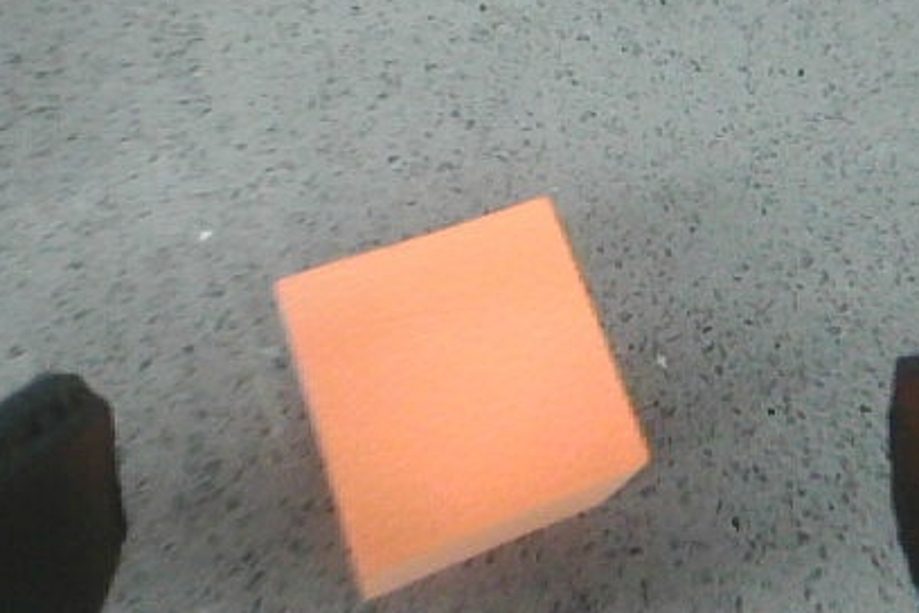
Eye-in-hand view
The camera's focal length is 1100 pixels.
From where this photo was taken, how far away is the orange cube? Reply in plain English.
Answer:
The distance between the camera and the orange cube comes out to 21.6 centimetres.
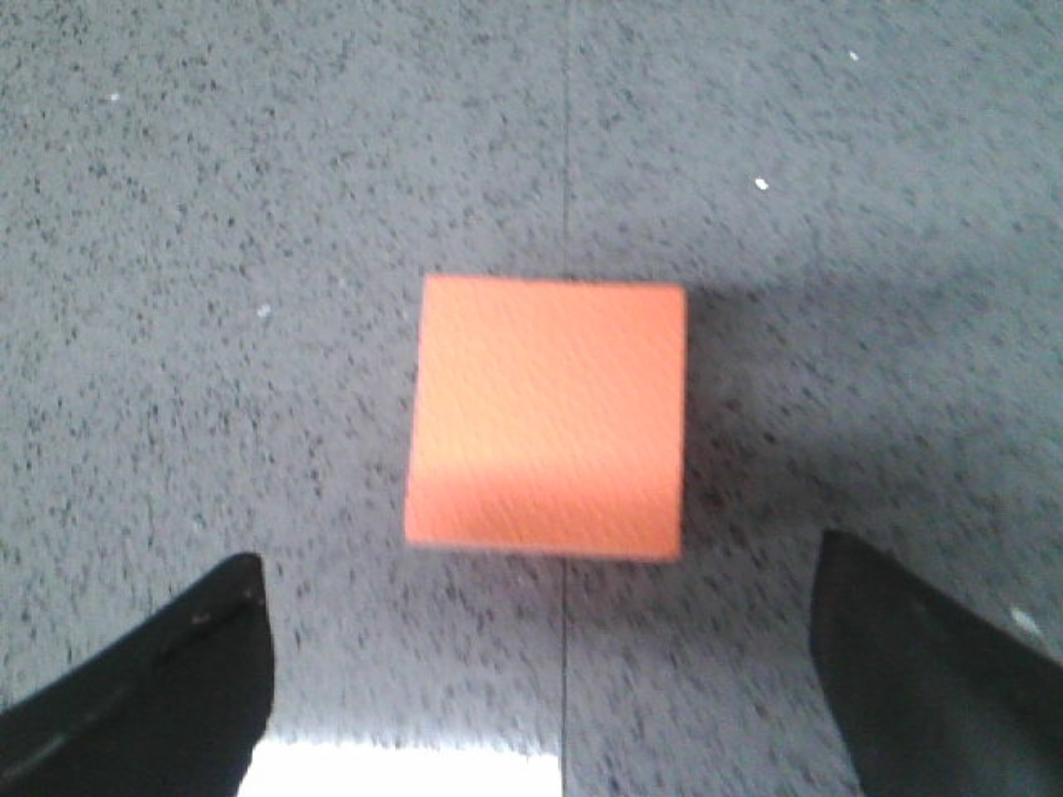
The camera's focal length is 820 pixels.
From where this photo was taken, how far away is the orange cube? Reply in plain English.
Answer:
The distance between the camera and the orange cube comes out to 18.0 centimetres.
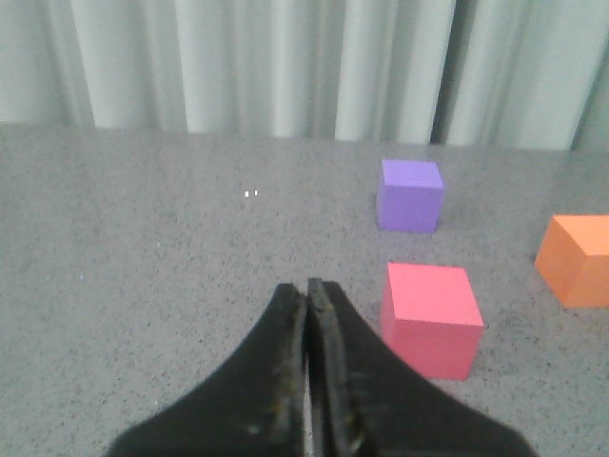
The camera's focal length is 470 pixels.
From where this photo was taken, how far away is the orange cube located at (572, 261)? Reply in plain English.
Answer:
The distance between the camera and the orange cube located at (572, 261) comes out to 40.9 centimetres.
